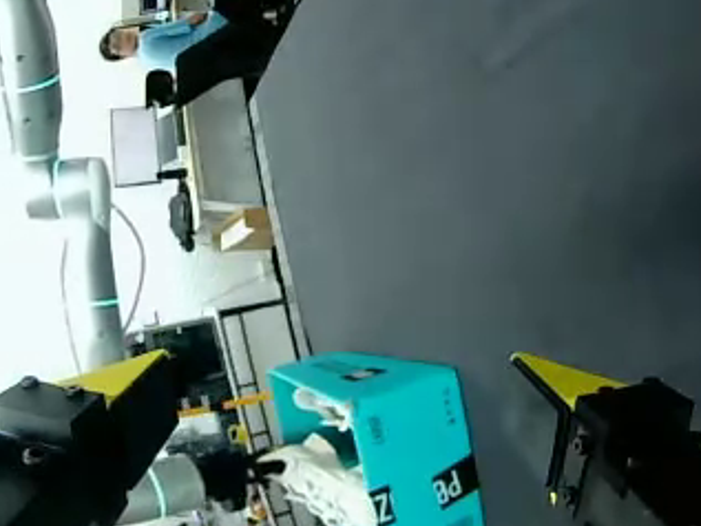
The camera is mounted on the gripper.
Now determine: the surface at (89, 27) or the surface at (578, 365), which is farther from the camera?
the surface at (89, 27)
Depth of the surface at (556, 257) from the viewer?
0.412 m
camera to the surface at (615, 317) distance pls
0.360 m
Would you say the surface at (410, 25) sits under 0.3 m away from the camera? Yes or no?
no
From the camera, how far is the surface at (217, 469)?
0.695 m
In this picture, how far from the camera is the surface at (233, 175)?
3.593 m
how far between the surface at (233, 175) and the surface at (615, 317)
3.514 m
